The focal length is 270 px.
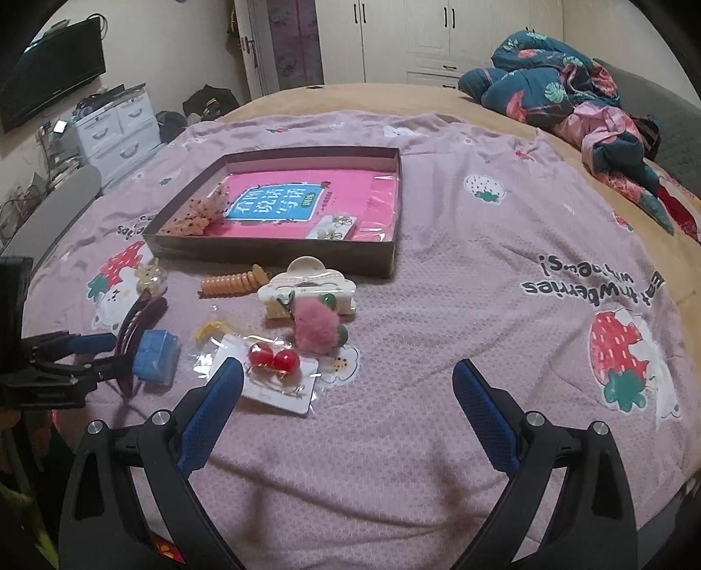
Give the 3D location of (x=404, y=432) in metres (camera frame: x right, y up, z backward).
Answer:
(0.034, -0.088, -0.145)

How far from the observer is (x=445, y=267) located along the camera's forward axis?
0.240 metres

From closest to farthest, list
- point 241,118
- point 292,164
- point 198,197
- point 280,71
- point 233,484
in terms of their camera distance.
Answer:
point 233,484
point 198,197
point 292,164
point 241,118
point 280,71

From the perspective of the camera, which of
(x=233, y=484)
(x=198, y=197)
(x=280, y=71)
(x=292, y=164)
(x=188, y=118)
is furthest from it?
(x=280, y=71)

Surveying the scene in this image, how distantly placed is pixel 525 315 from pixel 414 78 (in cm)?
263.1

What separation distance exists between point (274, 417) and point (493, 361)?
157 millimetres

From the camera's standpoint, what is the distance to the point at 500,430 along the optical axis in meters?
0.066

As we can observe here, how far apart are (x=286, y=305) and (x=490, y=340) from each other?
15.7cm

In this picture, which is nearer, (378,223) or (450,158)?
(378,223)

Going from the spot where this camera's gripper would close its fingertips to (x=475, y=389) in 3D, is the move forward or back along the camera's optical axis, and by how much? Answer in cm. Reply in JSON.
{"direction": "back", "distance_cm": 4.2}

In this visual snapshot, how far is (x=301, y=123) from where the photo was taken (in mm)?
559

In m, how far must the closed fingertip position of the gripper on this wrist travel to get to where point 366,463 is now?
0.067

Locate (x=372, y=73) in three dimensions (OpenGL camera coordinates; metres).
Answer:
(0.227, 1.995, -1.912)

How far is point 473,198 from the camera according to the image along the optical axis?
301mm

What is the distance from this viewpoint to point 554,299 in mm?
200

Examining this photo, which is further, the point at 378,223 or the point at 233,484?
the point at 378,223

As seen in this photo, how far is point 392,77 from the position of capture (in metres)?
1.912

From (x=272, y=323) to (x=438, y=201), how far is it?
9.16 inches

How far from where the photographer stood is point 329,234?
0.263m

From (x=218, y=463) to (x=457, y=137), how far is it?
639mm

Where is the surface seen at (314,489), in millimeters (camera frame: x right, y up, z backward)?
(-19, -114, -120)

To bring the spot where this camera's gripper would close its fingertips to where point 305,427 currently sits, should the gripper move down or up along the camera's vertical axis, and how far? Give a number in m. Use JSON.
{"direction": "down", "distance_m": 0.051}

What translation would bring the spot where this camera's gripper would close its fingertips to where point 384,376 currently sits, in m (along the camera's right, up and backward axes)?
(0.023, -0.023, -0.045)

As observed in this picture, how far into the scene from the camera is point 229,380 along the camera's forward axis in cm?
9.5

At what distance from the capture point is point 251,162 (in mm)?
404

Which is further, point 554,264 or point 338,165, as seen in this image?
point 338,165

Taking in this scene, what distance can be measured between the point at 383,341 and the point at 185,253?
0.775ft
